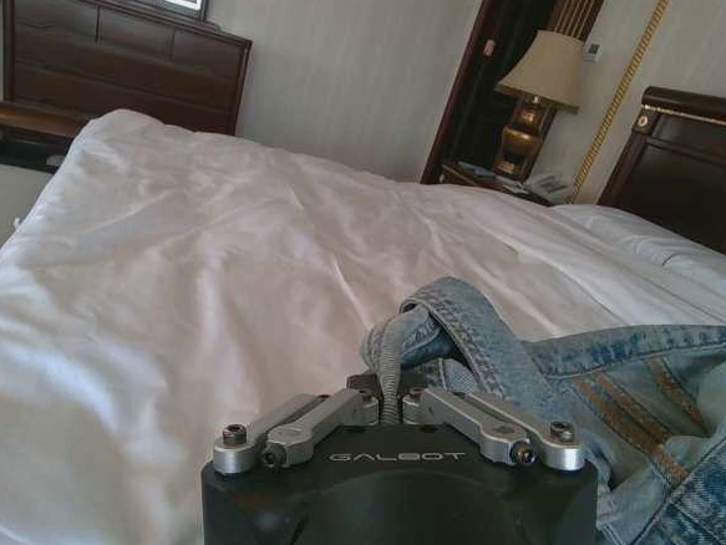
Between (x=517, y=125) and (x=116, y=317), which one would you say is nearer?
(x=116, y=317)

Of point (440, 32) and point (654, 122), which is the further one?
point (440, 32)

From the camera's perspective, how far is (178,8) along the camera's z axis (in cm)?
295.6

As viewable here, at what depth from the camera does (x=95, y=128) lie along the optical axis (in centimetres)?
114.3

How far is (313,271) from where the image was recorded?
747 millimetres

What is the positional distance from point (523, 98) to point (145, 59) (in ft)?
6.70

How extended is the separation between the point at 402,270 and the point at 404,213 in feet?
1.53

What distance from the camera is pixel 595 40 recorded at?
256.0 cm

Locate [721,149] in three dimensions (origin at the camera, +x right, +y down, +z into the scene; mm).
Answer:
(1376, -471, 1887)

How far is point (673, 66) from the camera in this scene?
2155mm

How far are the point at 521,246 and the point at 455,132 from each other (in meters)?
2.84

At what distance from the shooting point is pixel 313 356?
55.7cm

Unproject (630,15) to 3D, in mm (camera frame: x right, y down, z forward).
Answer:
(1303, -1253, 2384)

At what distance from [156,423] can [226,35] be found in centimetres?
276.9

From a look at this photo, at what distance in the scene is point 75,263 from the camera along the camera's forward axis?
1.887 ft

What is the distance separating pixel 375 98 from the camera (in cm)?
367.3

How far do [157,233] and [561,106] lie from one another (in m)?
2.46

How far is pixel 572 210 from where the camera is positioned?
1.98 metres

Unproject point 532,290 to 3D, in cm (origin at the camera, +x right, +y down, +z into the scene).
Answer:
(33.8, 3.6, 98.5)

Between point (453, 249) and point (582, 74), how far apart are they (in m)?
2.04

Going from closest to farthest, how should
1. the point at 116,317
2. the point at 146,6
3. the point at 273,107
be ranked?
the point at 116,317 < the point at 146,6 < the point at 273,107

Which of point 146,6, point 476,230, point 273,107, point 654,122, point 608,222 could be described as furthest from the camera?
point 273,107
